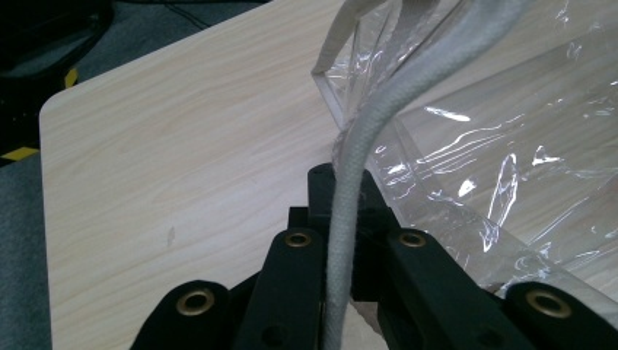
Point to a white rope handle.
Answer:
(363, 156)

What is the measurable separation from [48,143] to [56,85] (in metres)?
1.240

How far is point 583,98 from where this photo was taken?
27.0cm

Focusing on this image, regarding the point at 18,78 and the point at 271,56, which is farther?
the point at 18,78

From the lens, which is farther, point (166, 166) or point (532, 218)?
point (166, 166)

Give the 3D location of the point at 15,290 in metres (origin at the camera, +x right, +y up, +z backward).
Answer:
(-0.915, -0.360, -0.980)

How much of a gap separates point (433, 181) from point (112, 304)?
0.278m

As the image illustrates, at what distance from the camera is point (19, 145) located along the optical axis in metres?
1.169

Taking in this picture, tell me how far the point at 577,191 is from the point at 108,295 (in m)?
0.382

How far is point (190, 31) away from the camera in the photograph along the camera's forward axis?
4.213 feet

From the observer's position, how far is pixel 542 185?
0.809ft

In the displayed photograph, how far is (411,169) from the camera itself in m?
0.261

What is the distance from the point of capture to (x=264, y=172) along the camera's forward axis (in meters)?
0.283

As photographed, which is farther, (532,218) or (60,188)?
(60,188)

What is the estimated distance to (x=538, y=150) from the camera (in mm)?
257

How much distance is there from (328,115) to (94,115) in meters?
0.249

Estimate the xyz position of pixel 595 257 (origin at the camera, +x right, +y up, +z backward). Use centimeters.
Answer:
(20.4, -5.9, -22.4)

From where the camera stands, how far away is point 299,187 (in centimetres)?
27.3
